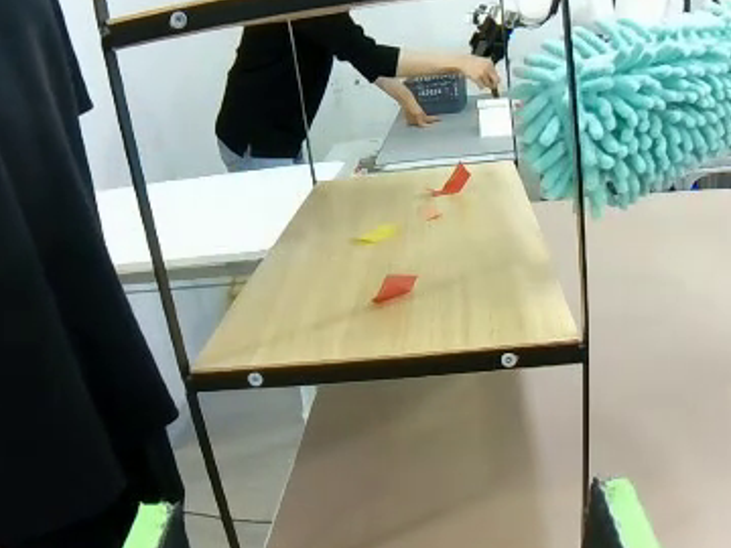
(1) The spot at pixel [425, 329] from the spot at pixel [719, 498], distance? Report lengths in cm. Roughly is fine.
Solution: They're about 25 centimetres apart.
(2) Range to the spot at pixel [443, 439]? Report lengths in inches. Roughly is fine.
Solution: The camera is 22 inches from the spot at pixel [443, 439].
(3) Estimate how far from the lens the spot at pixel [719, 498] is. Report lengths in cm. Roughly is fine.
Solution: Its depth is about 44 centimetres.
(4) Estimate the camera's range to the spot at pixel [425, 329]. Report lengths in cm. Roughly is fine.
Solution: About 38 centimetres.
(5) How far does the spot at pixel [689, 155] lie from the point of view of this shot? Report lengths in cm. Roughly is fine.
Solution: It's 42 centimetres away.
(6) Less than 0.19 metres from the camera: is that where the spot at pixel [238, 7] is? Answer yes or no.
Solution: no
